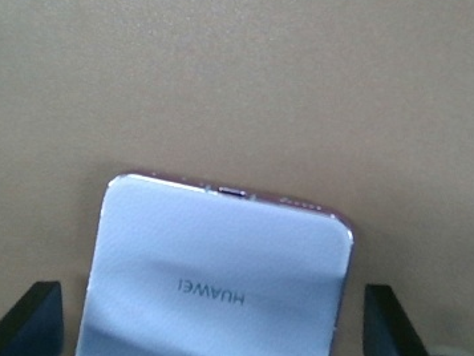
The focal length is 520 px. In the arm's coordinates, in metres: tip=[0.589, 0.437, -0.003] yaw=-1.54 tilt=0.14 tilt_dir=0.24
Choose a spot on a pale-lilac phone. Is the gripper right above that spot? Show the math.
Pale-lilac phone: at (207, 319)
Where the gripper would land: (217, 296)
Error right in the image ≈ -0.002 m
Error up in the image ≈ -0.003 m
Image right, in the arm's axes = (cos(yaw), sin(yaw)) = (cos(-1.54), sin(-1.54)) = (0.031, -1.000)
Image up, in the arm's axes = (-sin(yaw), cos(yaw)) = (1.000, 0.031)
Move = error right × image right + error up × image up = -0.002 × (0.031, -1.000) + (-0.003) × (1.000, 0.031) = (-0.003, 0.002) m
Goal = tip + move = (0.589, 0.437) + (-0.003, 0.002) = (0.586, 0.439) m
Distance to move = √((-0.003)² + 0.002²) = 0.004 m
Lined up (within 0.02 m)? 0.004 < 0.02, so yes
